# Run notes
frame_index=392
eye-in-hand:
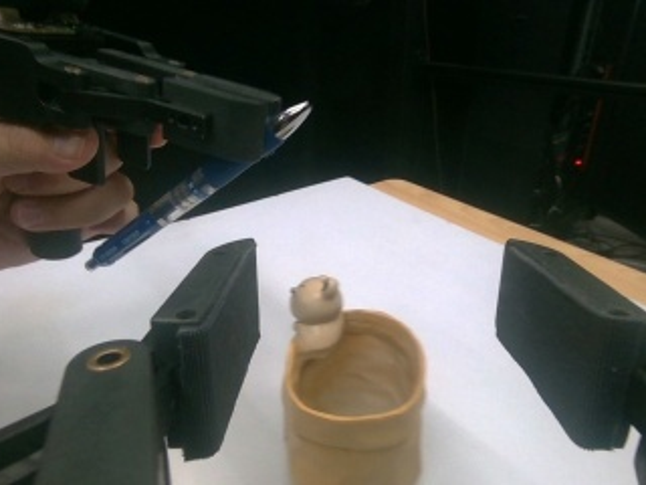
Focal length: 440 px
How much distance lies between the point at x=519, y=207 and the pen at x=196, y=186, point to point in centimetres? 162.1 cm
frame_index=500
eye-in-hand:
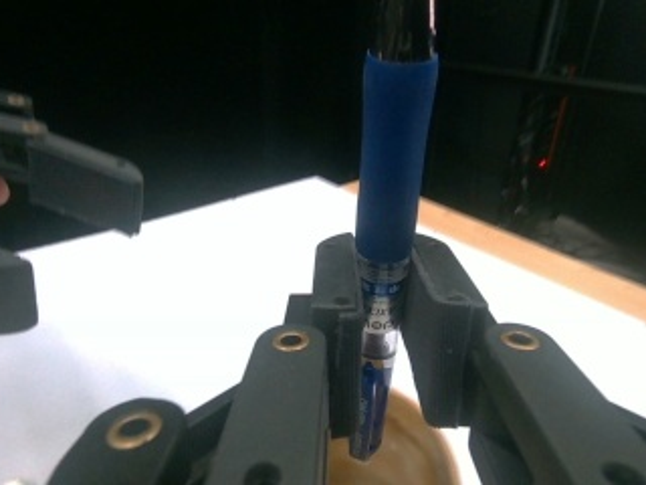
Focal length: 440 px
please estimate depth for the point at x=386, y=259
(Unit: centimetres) 8.8 cm
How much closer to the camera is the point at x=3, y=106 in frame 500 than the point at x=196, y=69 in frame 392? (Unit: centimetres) 98.9 cm
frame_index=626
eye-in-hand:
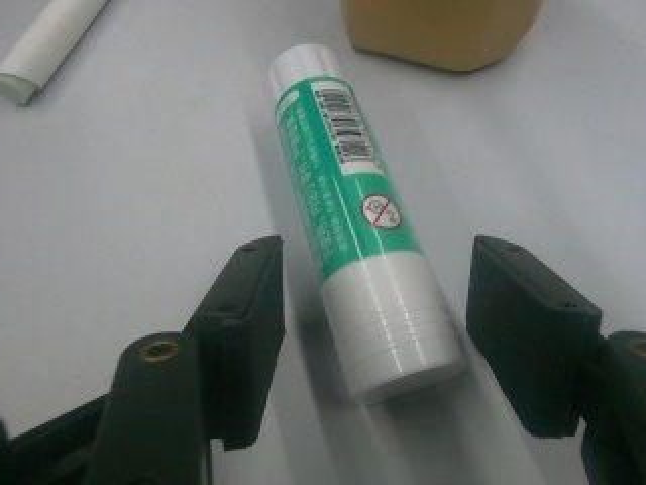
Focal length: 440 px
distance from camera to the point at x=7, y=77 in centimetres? 14.4 cm
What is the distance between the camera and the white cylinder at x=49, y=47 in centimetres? 15.3 cm
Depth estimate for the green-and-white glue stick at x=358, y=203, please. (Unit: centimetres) 10.1 cm
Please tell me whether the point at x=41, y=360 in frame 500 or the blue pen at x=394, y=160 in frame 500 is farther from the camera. the point at x=41, y=360 in frame 500
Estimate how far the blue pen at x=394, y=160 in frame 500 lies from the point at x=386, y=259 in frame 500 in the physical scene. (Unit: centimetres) 2.1 cm
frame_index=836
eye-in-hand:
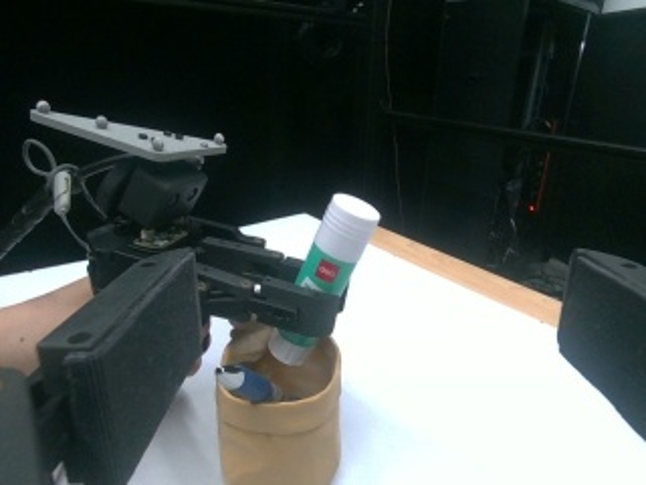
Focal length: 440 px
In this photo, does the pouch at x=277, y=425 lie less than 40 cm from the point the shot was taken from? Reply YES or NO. YES
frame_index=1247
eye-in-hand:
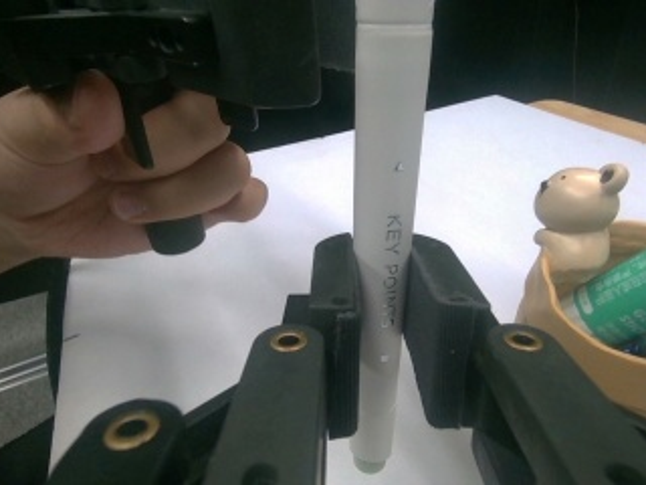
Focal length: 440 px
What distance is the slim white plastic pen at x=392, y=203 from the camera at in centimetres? 7.4 cm
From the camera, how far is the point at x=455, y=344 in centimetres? 7.0 cm
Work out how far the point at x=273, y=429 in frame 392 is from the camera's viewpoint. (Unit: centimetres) 26.4 cm
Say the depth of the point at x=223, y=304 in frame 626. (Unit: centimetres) 6.9 cm
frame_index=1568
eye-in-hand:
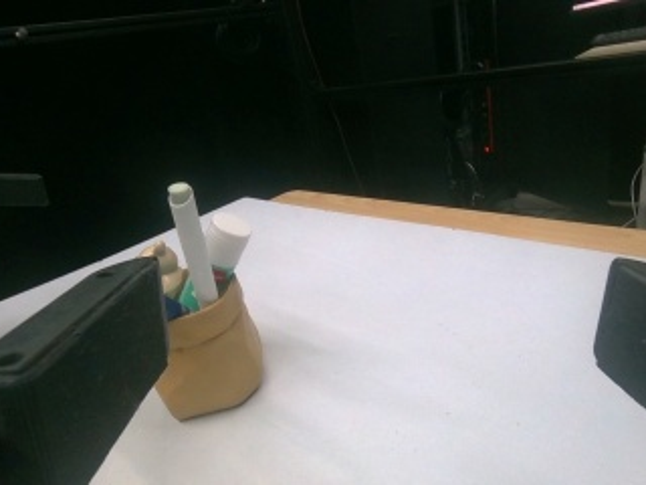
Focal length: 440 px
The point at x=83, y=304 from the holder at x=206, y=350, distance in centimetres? 20.2 cm
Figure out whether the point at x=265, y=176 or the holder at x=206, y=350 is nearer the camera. the holder at x=206, y=350
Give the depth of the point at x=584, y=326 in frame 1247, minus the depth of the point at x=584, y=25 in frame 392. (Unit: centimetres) -161.4 cm
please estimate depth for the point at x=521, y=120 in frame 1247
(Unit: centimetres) 48.5 cm
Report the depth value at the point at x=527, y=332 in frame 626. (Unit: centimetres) 7.3 cm
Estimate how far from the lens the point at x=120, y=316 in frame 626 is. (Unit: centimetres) 11.4 cm
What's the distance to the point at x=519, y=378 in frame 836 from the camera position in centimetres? 35.0 cm
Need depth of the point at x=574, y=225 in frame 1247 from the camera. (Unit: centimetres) 14.7 cm
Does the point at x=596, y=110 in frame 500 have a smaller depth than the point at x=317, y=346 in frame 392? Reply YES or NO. NO
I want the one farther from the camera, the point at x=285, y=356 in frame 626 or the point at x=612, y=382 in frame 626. the point at x=285, y=356 in frame 626
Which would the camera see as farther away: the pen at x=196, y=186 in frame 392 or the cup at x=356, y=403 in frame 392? the cup
